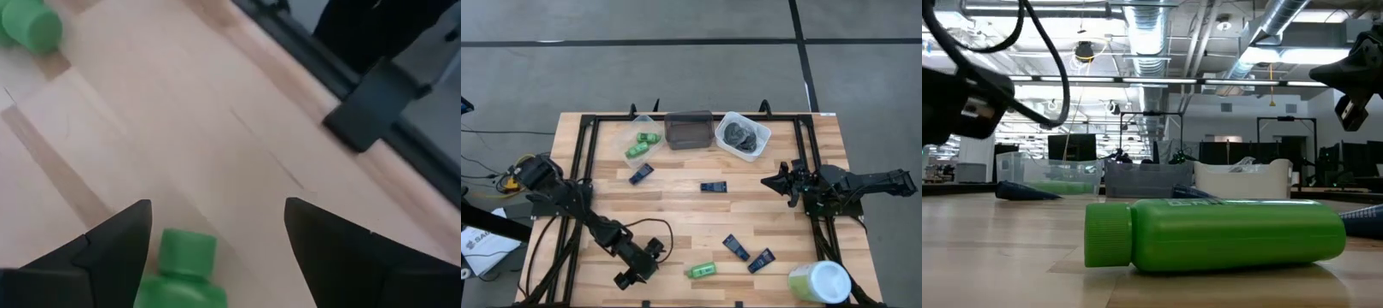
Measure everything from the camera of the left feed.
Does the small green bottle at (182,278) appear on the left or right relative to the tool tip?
Left, as far as I can tell.
